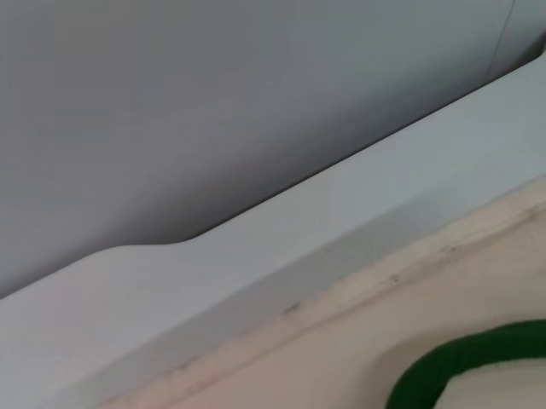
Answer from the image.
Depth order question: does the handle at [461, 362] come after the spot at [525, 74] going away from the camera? nope
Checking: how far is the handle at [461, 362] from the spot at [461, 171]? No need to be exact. Somewhere around 129 millimeters.
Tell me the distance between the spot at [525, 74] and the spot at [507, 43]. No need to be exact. It comes to 39 millimeters.
